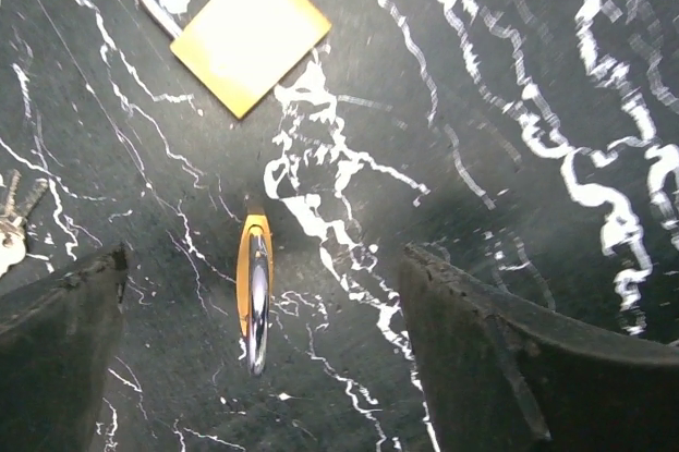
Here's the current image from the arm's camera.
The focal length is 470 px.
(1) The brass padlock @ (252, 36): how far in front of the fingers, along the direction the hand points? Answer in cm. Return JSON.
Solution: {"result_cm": 12.8}
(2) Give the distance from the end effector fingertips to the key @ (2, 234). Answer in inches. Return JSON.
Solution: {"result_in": 6.7}
